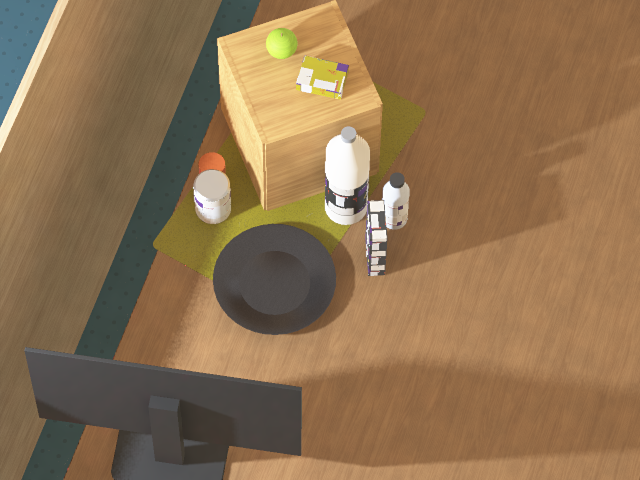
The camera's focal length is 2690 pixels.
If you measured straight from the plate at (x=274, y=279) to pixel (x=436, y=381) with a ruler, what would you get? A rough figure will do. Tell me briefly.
From the plate at (x=274, y=279) to pixel (x=436, y=381) it is 0.4m.
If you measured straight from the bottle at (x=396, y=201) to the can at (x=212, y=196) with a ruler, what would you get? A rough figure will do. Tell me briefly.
From the bottle at (x=396, y=201) to the can at (x=212, y=196) it is 0.4m.
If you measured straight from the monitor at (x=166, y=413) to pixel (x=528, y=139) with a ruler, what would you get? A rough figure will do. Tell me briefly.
From the monitor at (x=166, y=413) to pixel (x=528, y=139) it is 1.1m.
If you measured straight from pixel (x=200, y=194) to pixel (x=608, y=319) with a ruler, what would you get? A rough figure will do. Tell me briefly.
From pixel (x=200, y=194) to pixel (x=608, y=319) it is 0.9m.
